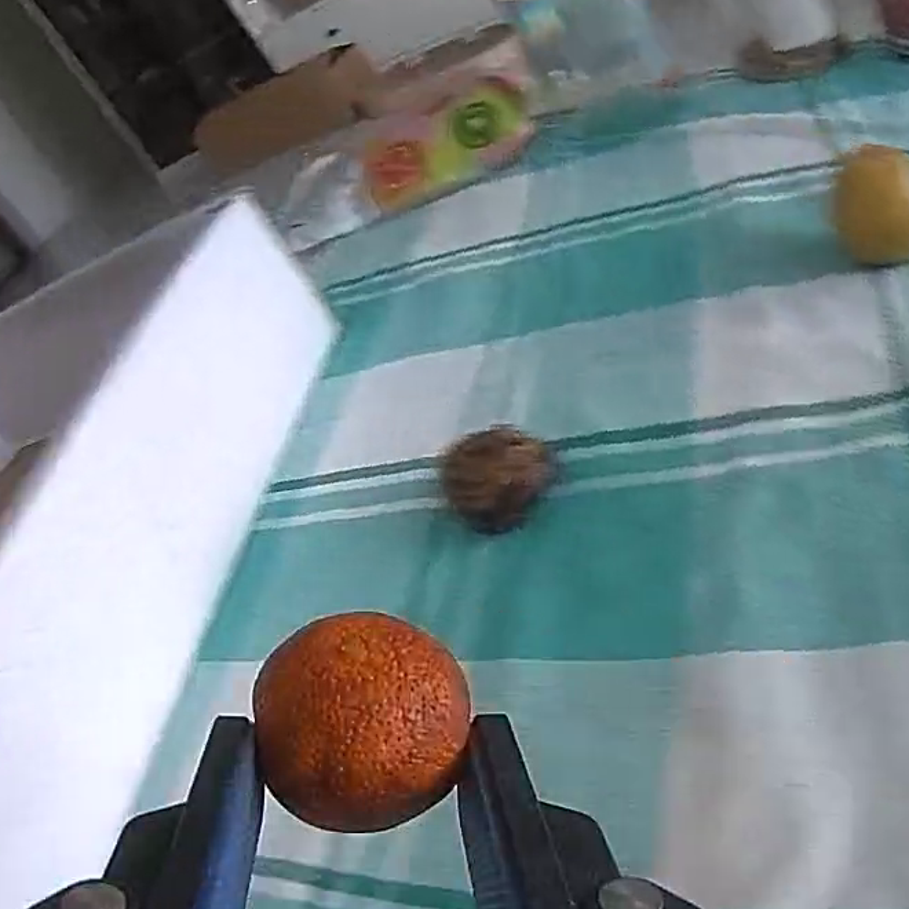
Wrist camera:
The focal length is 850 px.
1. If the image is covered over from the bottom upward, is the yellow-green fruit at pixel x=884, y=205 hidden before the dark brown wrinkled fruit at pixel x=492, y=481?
No
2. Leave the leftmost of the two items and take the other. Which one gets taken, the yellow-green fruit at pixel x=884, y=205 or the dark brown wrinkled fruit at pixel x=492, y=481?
The yellow-green fruit
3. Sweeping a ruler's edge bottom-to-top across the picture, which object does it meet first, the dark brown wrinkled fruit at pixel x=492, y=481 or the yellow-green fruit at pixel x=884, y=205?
The dark brown wrinkled fruit
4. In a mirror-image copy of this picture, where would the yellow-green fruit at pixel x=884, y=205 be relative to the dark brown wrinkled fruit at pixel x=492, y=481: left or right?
Left
